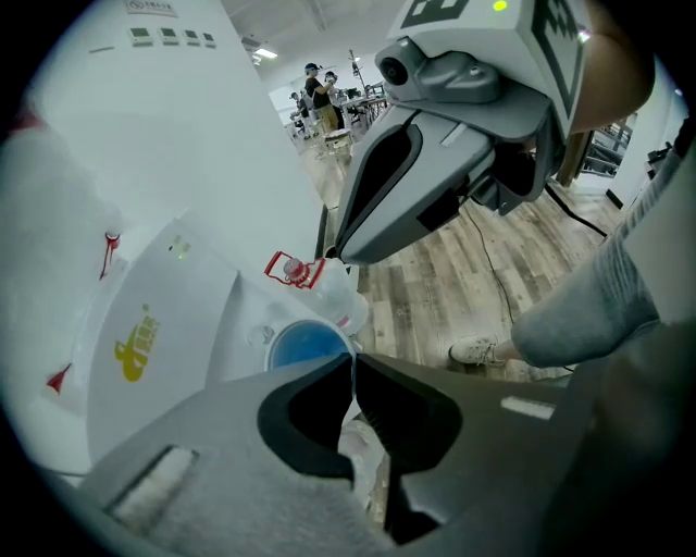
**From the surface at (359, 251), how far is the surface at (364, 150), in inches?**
approx. 2.6 in

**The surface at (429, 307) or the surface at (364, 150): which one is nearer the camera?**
the surface at (364, 150)

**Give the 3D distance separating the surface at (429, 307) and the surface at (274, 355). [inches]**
approx. 32.9 in

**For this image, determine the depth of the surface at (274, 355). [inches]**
approx. 4.9 in

